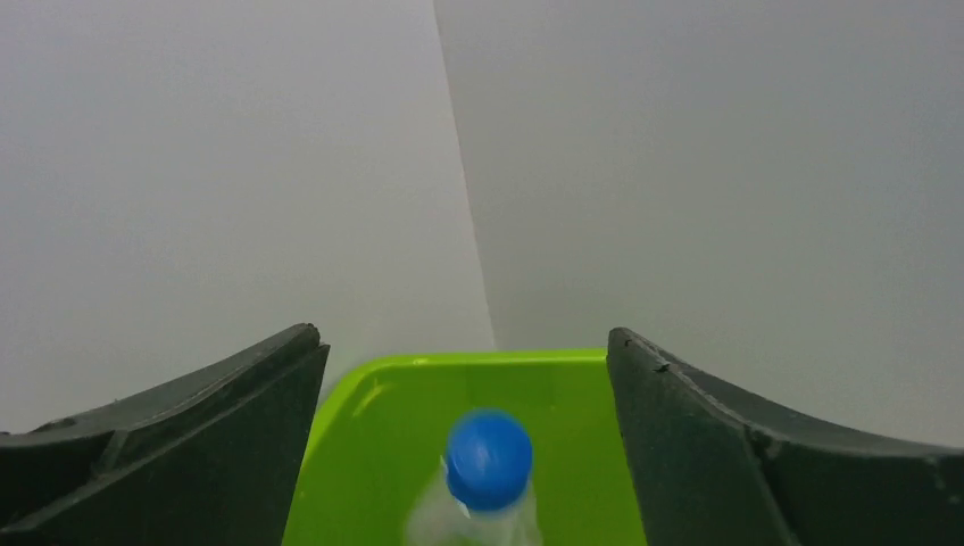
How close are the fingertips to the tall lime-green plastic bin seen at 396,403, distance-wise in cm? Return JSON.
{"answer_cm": 33.4}
